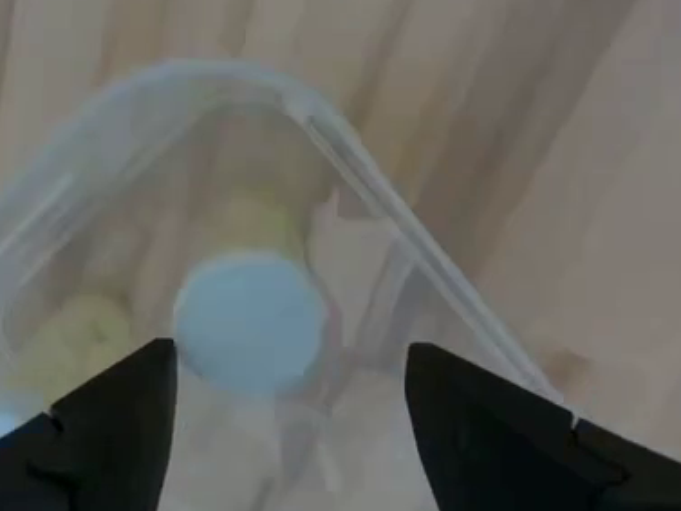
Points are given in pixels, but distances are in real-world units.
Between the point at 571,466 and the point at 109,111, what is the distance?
0.130m

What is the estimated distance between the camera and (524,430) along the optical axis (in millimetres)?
74

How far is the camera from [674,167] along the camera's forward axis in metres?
0.166

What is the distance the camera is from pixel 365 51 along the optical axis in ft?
0.482

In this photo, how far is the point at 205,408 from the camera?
181mm

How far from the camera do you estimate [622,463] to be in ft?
0.222

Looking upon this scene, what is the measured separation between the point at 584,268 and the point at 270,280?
0.363ft

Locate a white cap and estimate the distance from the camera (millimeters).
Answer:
(248, 324), 99 millimeters

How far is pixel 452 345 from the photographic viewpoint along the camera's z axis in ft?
0.592

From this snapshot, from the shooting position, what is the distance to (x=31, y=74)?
139 millimetres

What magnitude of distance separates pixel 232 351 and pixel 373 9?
0.297 ft

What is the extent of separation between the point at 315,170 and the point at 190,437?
0.317 ft

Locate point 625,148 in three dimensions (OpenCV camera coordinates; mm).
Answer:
(72, -27, 163)

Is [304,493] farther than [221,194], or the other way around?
[304,493]

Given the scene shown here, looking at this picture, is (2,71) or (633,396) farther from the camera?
(633,396)

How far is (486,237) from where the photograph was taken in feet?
0.553

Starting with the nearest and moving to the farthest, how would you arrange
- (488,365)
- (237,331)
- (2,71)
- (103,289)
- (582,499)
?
(582,499) → (237,331) → (2,71) → (103,289) → (488,365)

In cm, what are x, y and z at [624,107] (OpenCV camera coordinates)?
(7.0, -3.7, 15.9)
